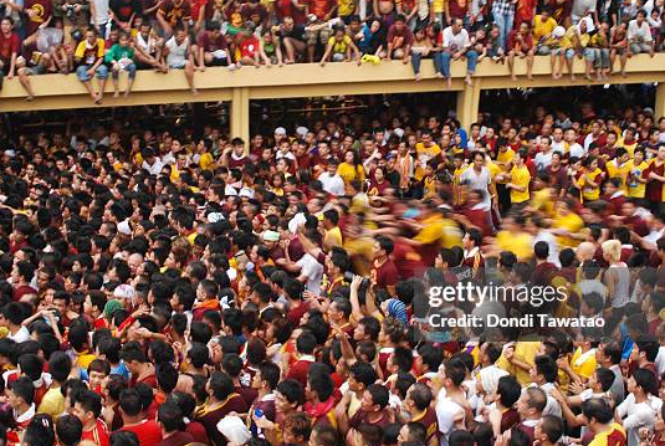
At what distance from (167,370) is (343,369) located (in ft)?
3.78

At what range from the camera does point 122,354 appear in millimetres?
6252

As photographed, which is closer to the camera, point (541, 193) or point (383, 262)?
point (383, 262)

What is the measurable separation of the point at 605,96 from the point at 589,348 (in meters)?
11.9

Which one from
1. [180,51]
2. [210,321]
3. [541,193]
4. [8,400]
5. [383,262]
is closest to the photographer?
[8,400]

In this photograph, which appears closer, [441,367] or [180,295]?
[441,367]

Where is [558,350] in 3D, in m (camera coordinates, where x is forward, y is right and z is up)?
(6.39, 1.51, -0.85)

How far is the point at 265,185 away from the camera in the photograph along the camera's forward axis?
37.7ft

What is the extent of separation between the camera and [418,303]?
25.3 feet

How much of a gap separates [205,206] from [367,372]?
4928mm

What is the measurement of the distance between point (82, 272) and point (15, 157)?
5.05m

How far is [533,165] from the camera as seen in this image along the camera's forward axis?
12993 millimetres

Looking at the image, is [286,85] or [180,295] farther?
[286,85]

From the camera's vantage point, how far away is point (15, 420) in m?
5.64

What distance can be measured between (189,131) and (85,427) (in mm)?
10794

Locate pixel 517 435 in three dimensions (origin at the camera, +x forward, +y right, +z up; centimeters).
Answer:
(520, 100, -115)

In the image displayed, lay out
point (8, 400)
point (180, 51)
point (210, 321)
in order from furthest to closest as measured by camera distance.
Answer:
1. point (180, 51)
2. point (210, 321)
3. point (8, 400)

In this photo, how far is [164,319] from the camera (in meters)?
6.99

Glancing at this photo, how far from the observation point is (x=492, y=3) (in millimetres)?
15096

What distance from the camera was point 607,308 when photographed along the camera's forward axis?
24.7 feet

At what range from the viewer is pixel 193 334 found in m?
6.63

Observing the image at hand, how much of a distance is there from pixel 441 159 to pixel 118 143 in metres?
4.69

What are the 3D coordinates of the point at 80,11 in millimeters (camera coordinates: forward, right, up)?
(13501, -3537, 2962)
